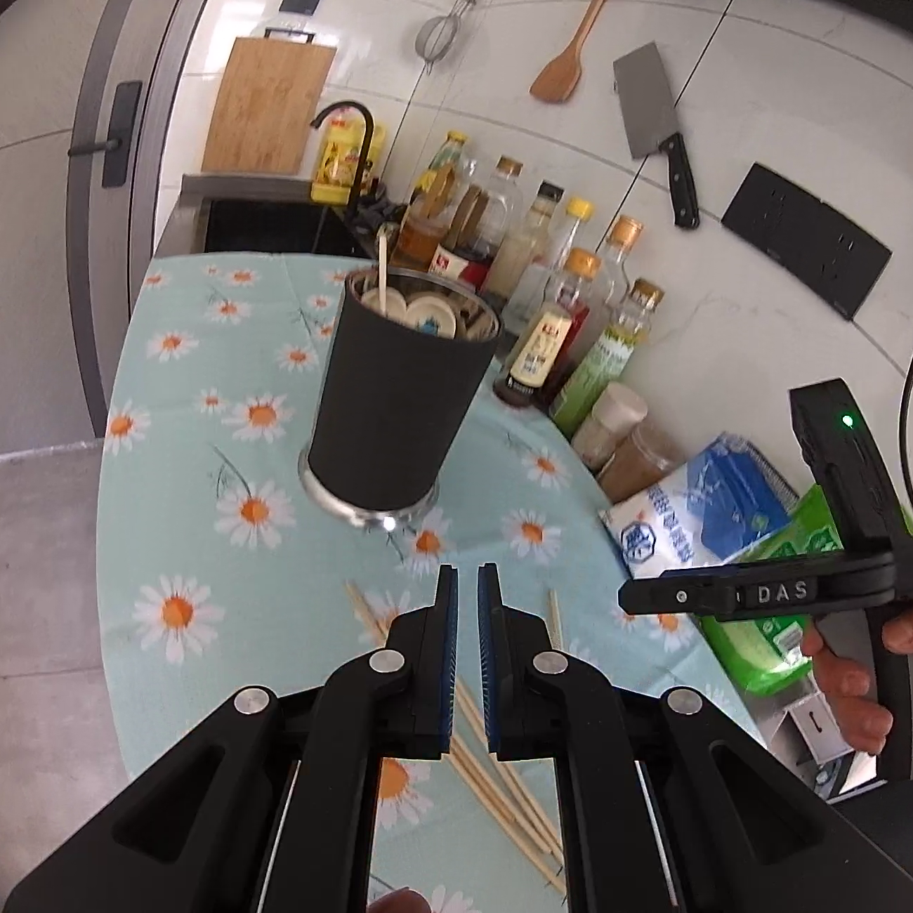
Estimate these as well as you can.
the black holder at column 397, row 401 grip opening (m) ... 0.10
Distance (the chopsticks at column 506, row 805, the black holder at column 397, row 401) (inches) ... 10
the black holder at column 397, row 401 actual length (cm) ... 19
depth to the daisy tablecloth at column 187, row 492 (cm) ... 28
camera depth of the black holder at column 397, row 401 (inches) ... 10
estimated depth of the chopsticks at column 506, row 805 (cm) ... 21
